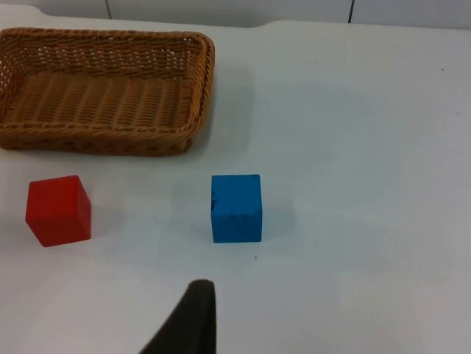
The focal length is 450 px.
<question>Can the hand, opened 0.09 m, get around the blue cube @ (236, 209)?</question>
<answer>Yes</answer>
<question>Between the blue cube @ (236, 209) and the red cube @ (59, 210), how far is it? Round it. Answer in a sentence.</question>
<answer>It's about 0.17 m.</answer>
<question>Tell me the actual length of the blue cube @ (236, 209). Round it. Tell me briefly.</question>
<answer>Roughly 0.07 m.</answer>
<question>i need the depth for the blue cube @ (236, 209)
Round it. Answer in a sentence.</question>
<answer>It's roughly 0.42 m from the lens.</answer>
